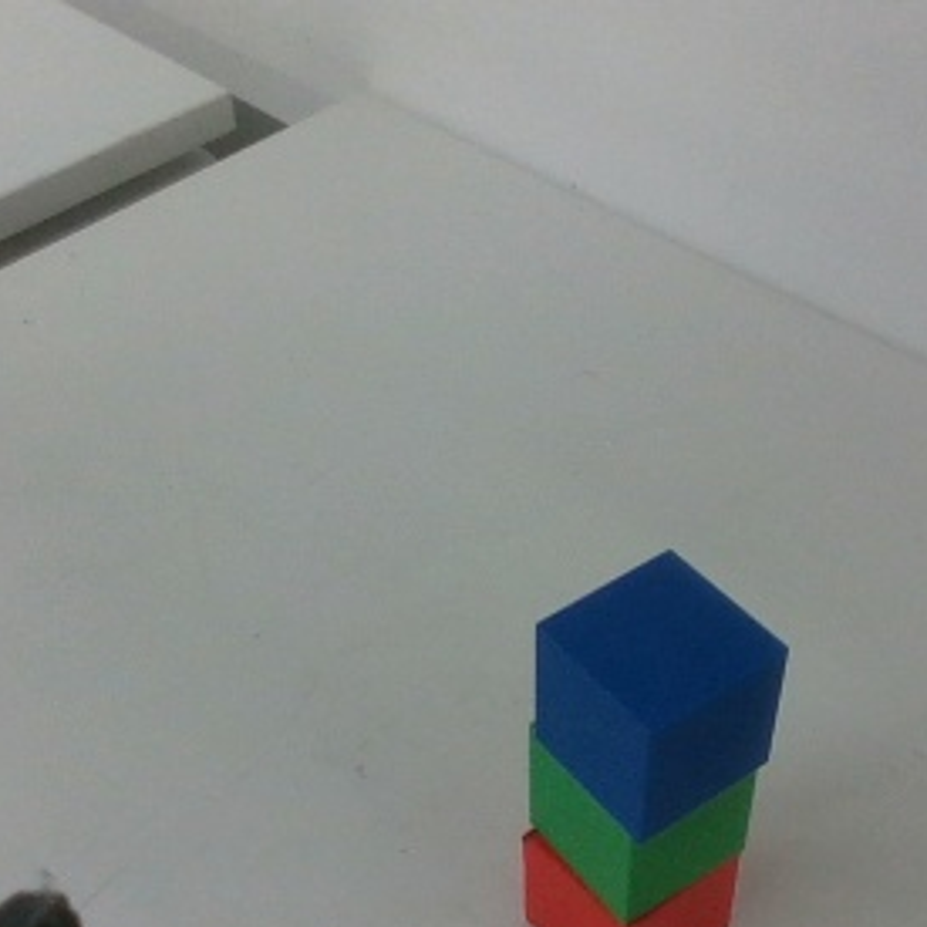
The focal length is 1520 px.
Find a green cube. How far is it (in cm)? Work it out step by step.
Location: (628, 871)
Edge pixels: (534, 817), (729, 856)
Apparent span = sqrt((729 - 534)^2 + (856 - 817)^2) = 199 px
Real span: about 6.1 cm
Distance from the camera = focal length * real span / apparent span = 1520 * 6.1 / 199 = 46.6 cm
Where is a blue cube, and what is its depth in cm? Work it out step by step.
Location: (659, 662)
Edge pixels: (555, 756), (759, 624)
Apparent span = sqrt((759 - 555)^2 + (756 - 624)^2) = 243 px
Real span: about 7.0 cm
Distance from the camera = focal length * real span / apparent span = 1520 * 7.0 / 243 = 43.8 cm
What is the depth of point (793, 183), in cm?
74.9
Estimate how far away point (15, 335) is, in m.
0.758
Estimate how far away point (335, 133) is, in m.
0.905
